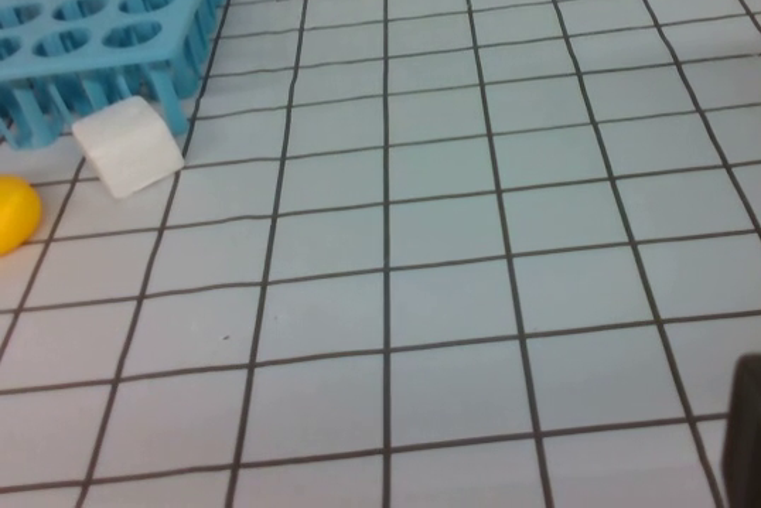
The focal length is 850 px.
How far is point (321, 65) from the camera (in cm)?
45.9
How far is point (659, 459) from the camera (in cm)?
27.1
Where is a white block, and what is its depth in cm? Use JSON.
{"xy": [123, 139], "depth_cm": 37.6}
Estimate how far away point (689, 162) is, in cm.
37.6
